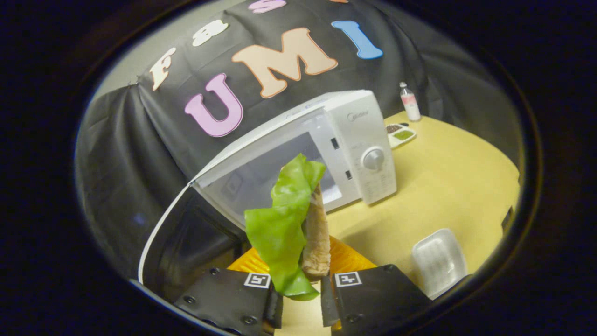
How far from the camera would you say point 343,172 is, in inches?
The camera is 11.2 in from point 343,172.
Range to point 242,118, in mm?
About 572 mm from the camera.
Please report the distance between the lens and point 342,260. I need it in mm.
Close to 83 mm.
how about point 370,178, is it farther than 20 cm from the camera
yes
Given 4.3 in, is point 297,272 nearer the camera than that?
yes
